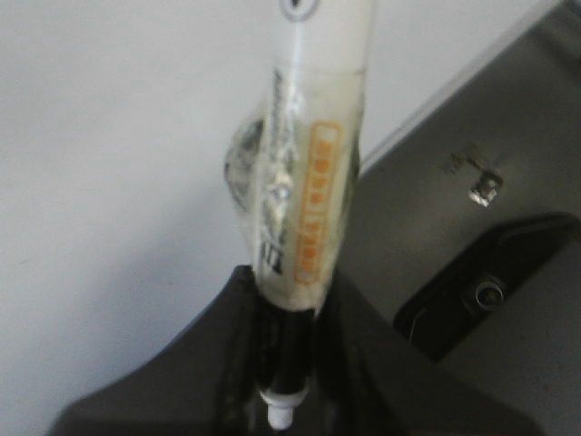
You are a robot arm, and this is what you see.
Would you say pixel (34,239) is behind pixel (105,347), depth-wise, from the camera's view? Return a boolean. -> false
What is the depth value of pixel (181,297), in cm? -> 40.1 centimeters
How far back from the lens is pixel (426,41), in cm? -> 37.9 centimeters
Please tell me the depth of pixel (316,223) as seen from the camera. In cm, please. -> 8.7 centimeters
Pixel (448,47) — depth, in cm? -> 39.9 centimeters
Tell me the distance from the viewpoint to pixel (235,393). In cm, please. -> 6.9 centimeters
